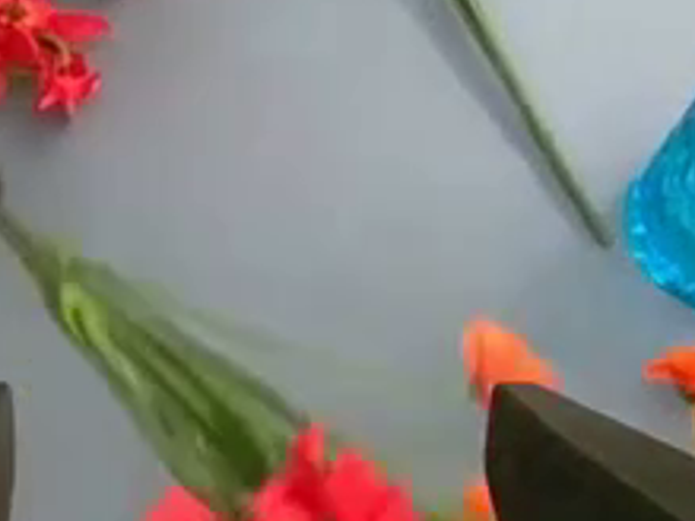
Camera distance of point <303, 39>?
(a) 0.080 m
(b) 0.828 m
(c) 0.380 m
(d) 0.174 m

(c)

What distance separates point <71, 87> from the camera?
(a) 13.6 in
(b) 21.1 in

(a)

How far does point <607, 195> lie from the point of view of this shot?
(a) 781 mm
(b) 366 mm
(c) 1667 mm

(b)

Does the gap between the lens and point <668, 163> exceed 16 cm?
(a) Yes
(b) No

(a)

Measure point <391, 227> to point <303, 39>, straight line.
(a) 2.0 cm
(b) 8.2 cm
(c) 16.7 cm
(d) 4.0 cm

(b)

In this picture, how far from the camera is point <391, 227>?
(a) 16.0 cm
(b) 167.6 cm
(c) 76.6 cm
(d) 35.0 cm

(d)

